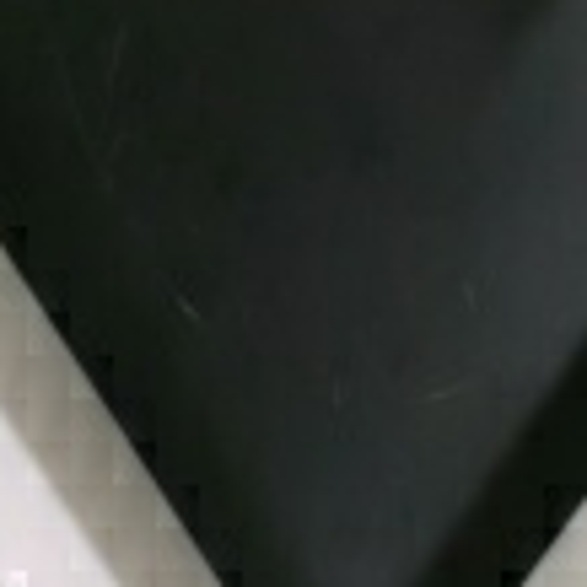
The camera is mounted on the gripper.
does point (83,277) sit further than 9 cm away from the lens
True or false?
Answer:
True
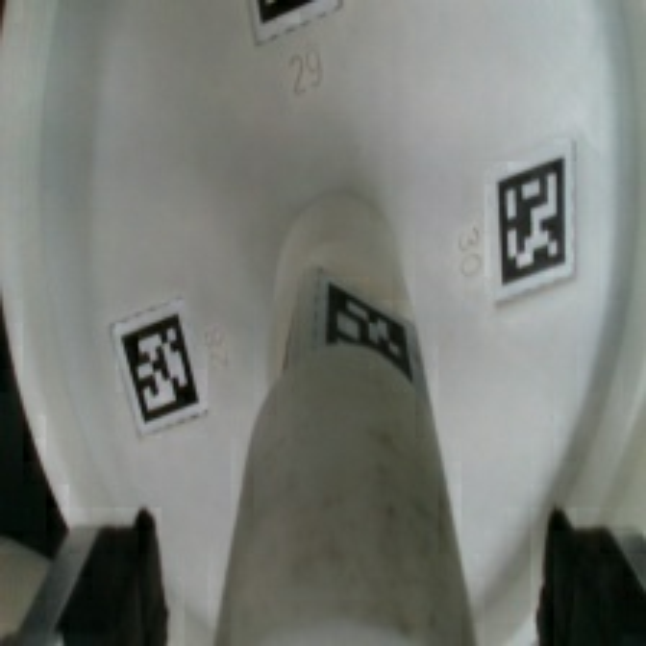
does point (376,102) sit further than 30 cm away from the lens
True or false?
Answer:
False
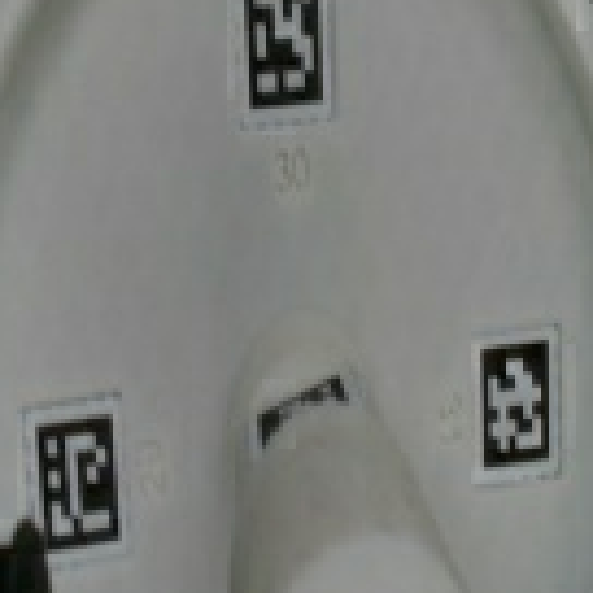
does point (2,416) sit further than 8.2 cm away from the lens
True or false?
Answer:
True
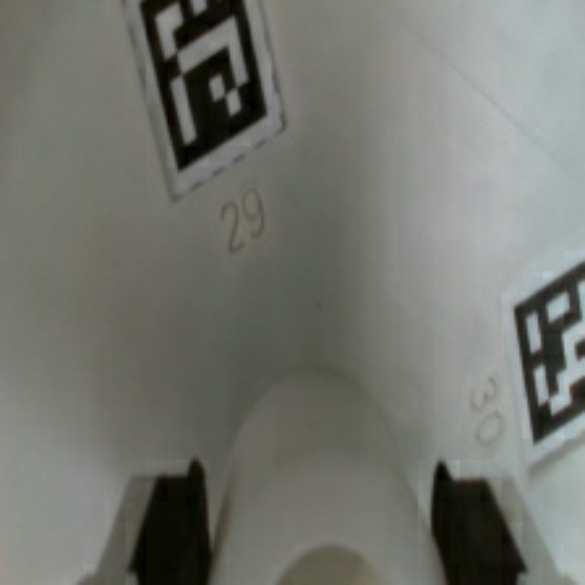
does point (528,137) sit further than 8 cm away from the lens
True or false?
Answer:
True
